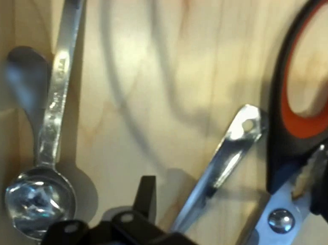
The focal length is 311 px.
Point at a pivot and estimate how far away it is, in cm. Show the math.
Location: (281, 221)
Opposite edges: (273, 210), (289, 231)
Apparent size = √((289 - 273)² + (231 - 210)²) = 26 px
Physical size ≈ 1.6 cm
Distance from the camera = focal length · physical size / apparent size = 311 · 1.6 / 26 = 19.1 cm
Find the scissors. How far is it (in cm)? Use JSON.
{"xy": [300, 146], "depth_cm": 16.0}
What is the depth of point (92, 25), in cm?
17.6
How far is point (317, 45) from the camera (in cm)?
16.5
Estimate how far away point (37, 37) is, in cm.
18.1
